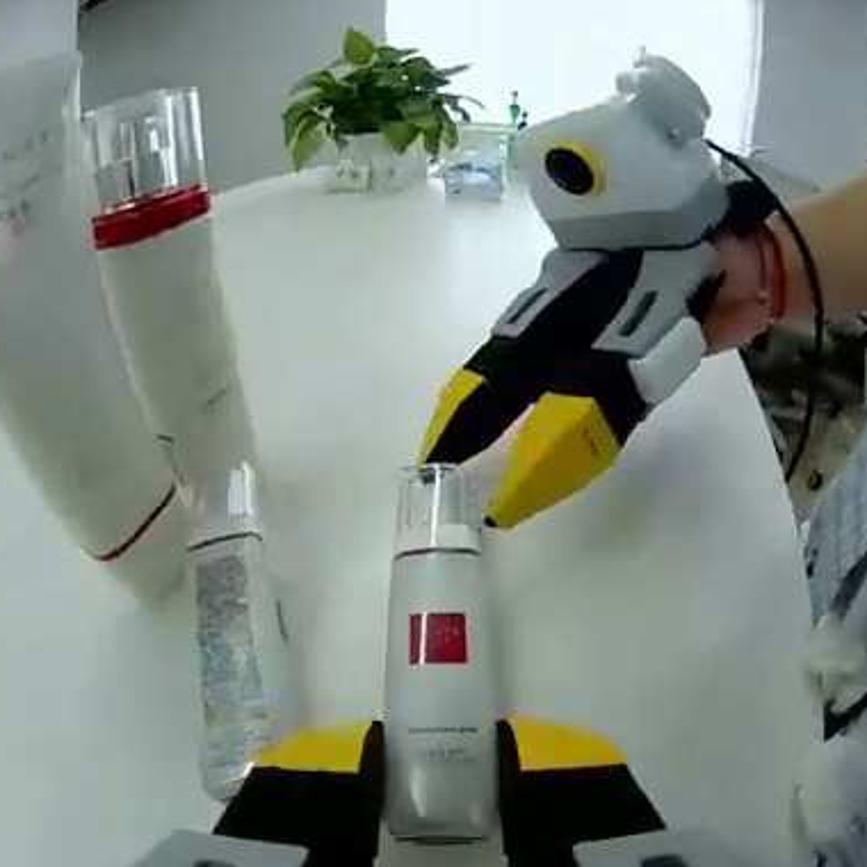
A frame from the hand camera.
> If the small white bottle located at column 436, row 676 should be pushed away from the red-banded tube, do the fingers go on its left or right side in the camera image?
left
> Is the red-banded tube's pixel column index in the image higher than the small white bottle located at column 436, row 676's?
no
> Treating the picture as a map oriented with north at the top, which is further south: the potted plant or the red-banded tube?
the red-banded tube
